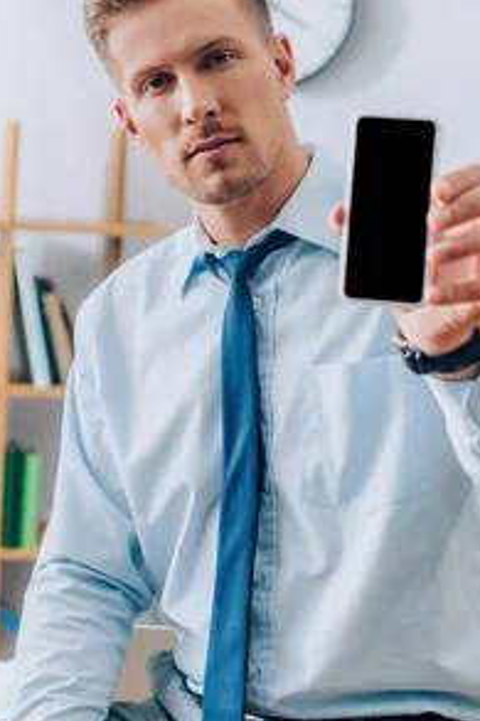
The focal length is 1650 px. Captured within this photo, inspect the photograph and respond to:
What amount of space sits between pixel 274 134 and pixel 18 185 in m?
2.16

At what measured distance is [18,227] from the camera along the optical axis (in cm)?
333

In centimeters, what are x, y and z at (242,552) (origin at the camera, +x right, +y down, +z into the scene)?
(0, 17, 149)

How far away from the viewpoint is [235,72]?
1538mm

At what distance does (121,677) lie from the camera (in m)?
1.76

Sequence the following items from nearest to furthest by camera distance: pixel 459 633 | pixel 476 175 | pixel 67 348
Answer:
pixel 476 175 < pixel 459 633 < pixel 67 348

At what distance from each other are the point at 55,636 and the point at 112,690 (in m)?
0.08

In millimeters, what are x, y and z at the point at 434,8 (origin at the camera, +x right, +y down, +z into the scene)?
(426, -772, 3575)

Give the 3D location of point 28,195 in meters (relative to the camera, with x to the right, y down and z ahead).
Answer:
(-0.47, -0.36, 3.65)

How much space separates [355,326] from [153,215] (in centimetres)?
218

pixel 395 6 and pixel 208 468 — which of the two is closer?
pixel 208 468

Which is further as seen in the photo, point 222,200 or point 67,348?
point 67,348

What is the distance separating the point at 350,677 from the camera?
1434 mm

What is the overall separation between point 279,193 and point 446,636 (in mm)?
454

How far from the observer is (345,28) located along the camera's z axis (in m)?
3.56

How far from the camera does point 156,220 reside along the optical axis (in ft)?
12.1

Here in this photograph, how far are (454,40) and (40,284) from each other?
1044 mm

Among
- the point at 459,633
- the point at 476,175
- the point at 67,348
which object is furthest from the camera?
the point at 67,348

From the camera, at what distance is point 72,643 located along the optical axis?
1.61 m

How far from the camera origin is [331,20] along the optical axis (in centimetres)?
357

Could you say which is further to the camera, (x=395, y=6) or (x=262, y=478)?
(x=395, y=6)

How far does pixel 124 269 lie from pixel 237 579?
382 mm

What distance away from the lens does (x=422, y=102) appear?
11.8 feet
